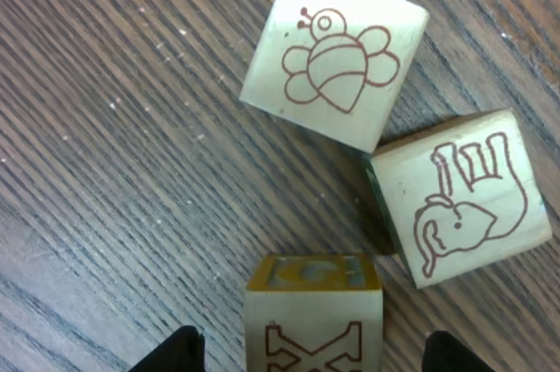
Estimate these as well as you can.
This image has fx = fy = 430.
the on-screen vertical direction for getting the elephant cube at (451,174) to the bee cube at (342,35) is up
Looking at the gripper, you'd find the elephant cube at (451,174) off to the right in this shot.
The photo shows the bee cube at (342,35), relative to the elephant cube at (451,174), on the left.
